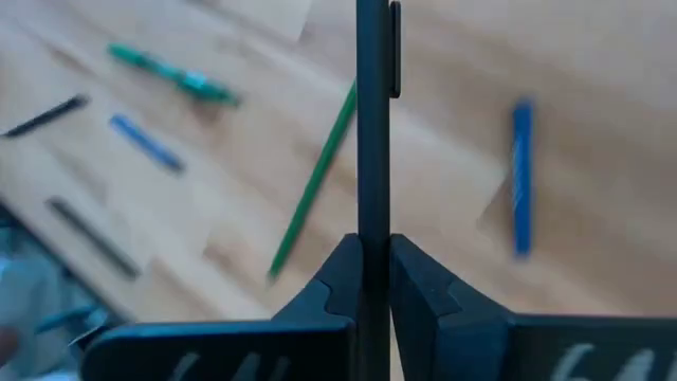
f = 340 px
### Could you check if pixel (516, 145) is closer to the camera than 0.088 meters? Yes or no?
No

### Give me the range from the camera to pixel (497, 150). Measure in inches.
About 6.9 inches

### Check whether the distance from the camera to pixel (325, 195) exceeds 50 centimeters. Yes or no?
No

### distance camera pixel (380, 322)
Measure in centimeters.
About 9.6 centimeters

